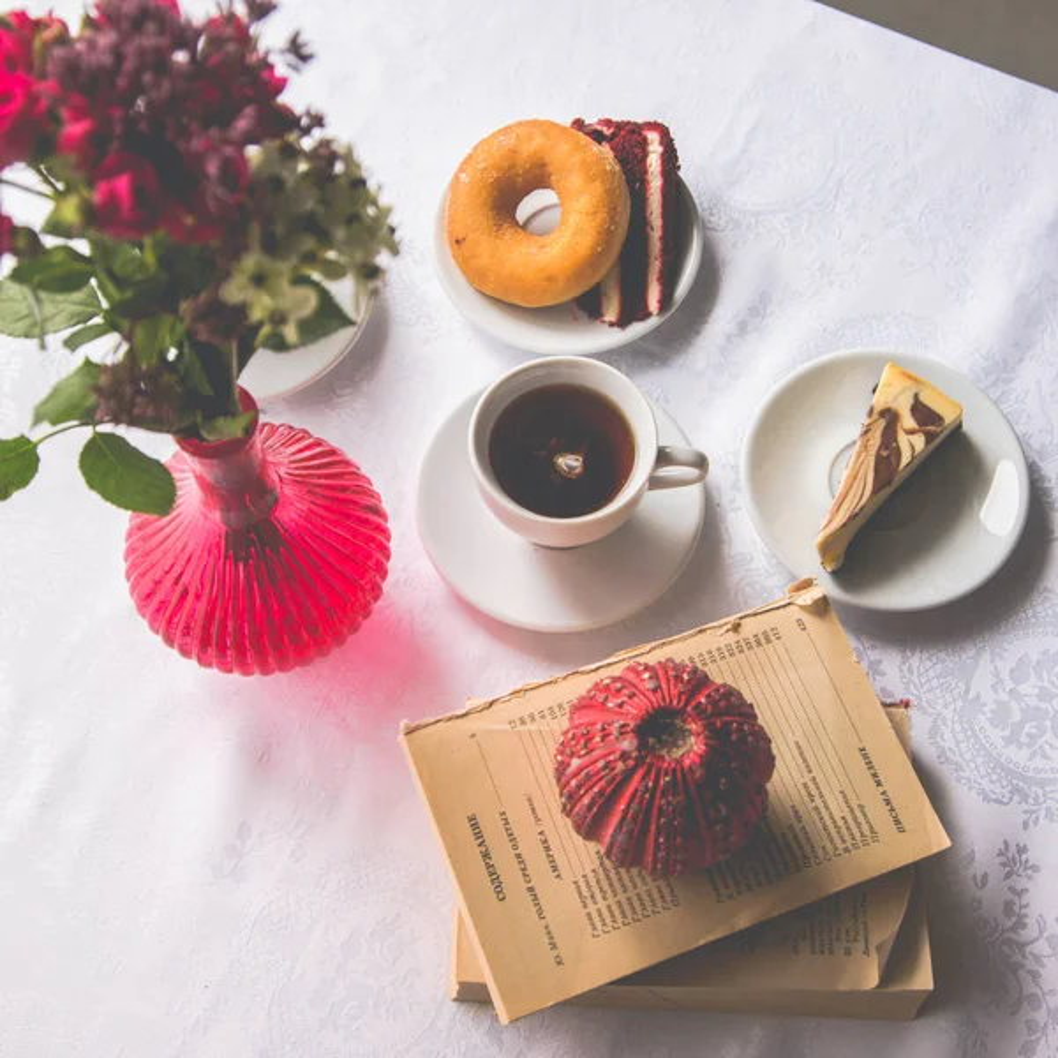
1. Is pixel (469,97) nearer the camera than the yellowed book page at (635,914) is?
No
2. Need depth of the white coffee cup at (642,468) from the camera. Give it in centimeters.
79.1 centimetres
3. what's the real distance the yellowed book page at (635,914) to pixel (469,97)
Give it in centimeters.
43.5 centimetres
4. How far is the round white plate at (916,517) from me, looking through this camera? Give it in centimeters.
85.5 centimetres
